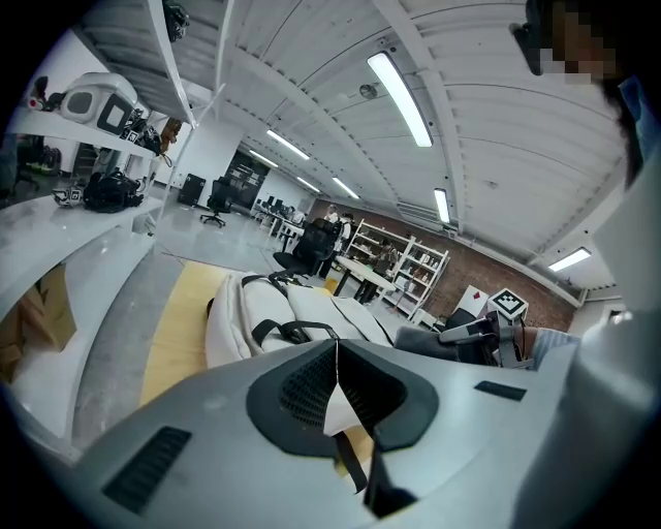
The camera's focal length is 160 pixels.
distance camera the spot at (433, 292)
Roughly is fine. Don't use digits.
Three hundred eighty-four centimetres

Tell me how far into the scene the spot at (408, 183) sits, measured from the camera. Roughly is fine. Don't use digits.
Three hundred twenty-three centimetres

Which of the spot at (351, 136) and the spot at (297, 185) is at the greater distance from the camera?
The spot at (297, 185)

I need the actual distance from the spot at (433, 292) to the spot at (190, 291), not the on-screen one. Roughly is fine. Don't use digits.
Four hundred seventy-three centimetres

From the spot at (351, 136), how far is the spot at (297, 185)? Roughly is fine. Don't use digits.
Two hundred ninety-two centimetres

